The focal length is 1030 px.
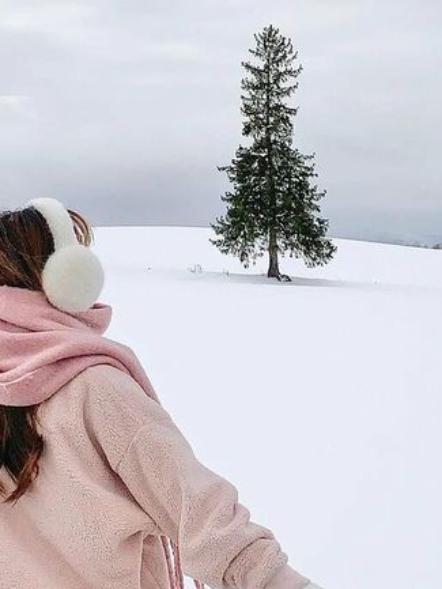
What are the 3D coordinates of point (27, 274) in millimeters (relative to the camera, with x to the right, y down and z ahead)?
(-350, -37, 1856)

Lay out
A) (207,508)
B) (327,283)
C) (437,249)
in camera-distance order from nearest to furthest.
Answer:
(207,508)
(327,283)
(437,249)

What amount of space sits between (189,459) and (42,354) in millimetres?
307

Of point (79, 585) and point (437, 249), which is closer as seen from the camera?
point (79, 585)

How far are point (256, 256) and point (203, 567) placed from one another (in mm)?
17286

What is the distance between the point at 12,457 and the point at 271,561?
474 millimetres

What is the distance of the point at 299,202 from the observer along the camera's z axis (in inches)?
746

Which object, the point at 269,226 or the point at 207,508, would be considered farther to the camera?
the point at 269,226

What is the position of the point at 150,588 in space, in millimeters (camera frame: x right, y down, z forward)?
(-128, 529, 1882)

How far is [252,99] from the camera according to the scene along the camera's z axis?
19469 millimetres

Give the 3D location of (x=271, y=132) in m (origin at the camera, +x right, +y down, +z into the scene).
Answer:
(0.95, -3.04, 19.35)

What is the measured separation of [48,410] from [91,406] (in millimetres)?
76

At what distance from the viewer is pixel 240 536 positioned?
1.71 metres

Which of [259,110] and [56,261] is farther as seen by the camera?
[259,110]

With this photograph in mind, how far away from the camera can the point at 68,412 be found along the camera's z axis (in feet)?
5.78

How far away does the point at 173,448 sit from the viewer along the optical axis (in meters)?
1.77

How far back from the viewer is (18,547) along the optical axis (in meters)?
1.80

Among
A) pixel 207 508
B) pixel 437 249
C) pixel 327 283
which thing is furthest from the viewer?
pixel 437 249

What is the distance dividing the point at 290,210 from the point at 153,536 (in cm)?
1712

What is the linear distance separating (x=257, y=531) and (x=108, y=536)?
25cm

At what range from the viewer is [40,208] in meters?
1.89

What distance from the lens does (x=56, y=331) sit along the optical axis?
1795 millimetres

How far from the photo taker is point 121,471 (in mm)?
1774
